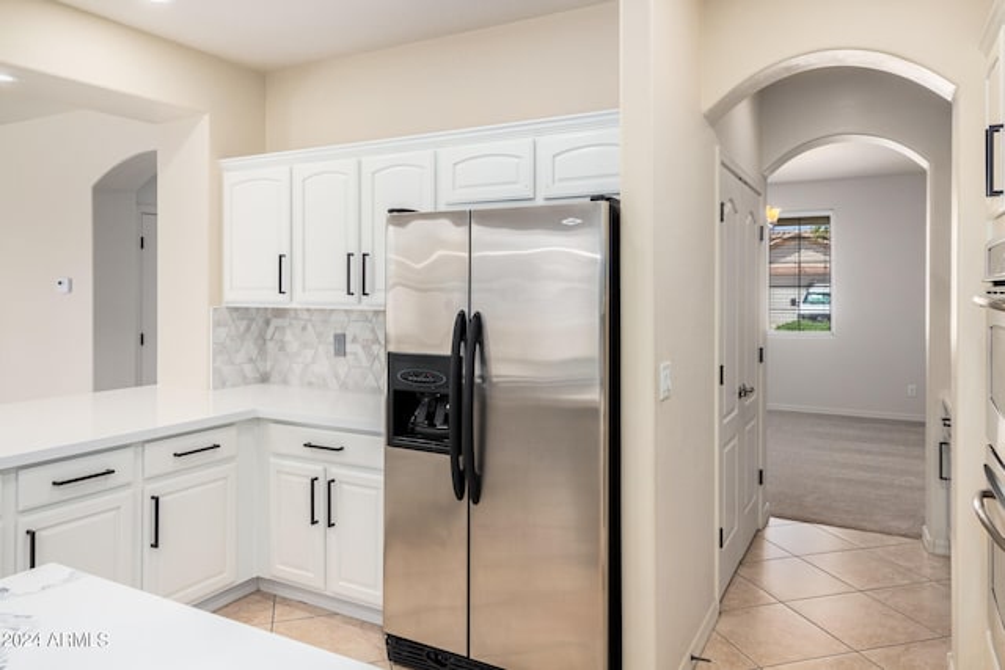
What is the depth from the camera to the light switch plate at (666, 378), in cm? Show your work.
Edge pixels: (665, 361), (665, 400)
Physical size across the view ≈ 13.3 cm
Apparent size = 400 − 361 = 39 px
Focal length ≈ 700 px
Distance = focal length × physical size ÷ apparent size = 700 × 13.3 ÷ 39 = 238.7 cm
